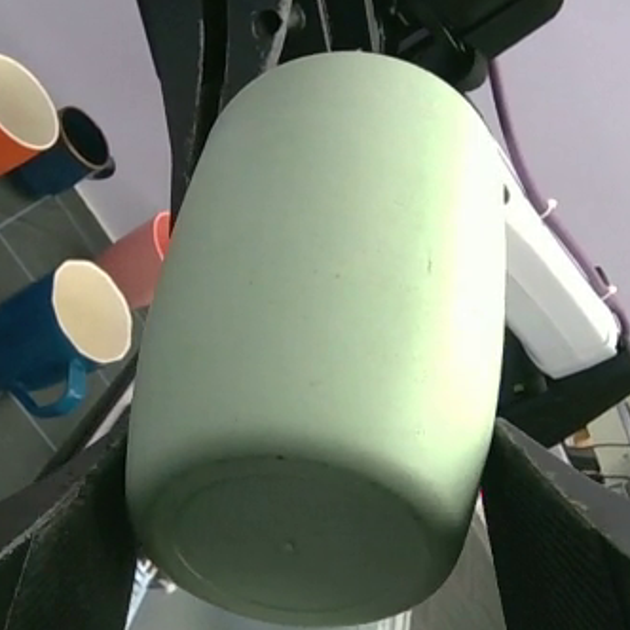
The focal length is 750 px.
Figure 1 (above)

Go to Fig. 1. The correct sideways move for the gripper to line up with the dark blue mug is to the left.
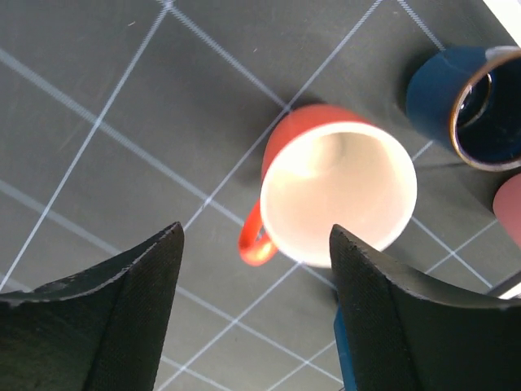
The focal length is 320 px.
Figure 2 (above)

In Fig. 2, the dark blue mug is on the right.
